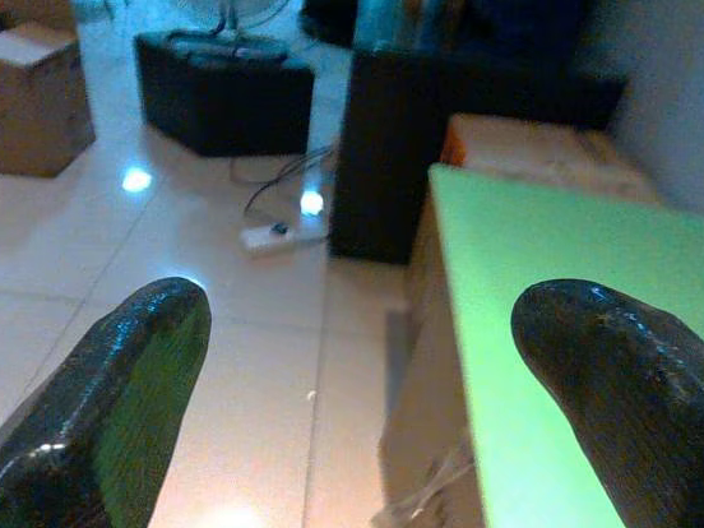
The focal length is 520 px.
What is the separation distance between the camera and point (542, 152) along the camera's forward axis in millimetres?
897

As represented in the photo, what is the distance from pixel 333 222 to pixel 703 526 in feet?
3.720

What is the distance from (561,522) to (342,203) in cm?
87.0

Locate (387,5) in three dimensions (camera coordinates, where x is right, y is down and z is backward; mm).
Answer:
(79, -582, -1155)

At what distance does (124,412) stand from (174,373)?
0.018 meters

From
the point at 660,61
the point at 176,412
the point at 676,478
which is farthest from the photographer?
the point at 660,61

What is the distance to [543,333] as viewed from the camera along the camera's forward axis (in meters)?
0.095

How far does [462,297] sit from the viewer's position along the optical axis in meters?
0.504

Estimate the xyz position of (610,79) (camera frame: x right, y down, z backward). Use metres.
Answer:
(0.473, -0.338, -0.956)

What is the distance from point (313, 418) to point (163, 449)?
889 millimetres

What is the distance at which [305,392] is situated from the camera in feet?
3.179

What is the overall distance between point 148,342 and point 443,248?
0.510 metres

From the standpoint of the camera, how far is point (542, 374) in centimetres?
9.9

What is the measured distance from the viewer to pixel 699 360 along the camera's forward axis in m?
0.068

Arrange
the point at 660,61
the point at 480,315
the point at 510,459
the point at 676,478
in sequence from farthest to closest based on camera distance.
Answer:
the point at 660,61
the point at 480,315
the point at 510,459
the point at 676,478

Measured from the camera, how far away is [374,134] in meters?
1.026

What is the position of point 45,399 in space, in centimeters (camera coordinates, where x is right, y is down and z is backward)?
(-3.8, 1.7, -6.2)

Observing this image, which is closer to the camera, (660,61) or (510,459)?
(510,459)

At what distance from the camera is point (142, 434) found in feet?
0.235

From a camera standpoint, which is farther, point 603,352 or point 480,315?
point 480,315

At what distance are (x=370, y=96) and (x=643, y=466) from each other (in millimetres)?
966

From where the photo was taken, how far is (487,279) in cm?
53.3

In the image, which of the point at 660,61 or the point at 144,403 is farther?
the point at 660,61
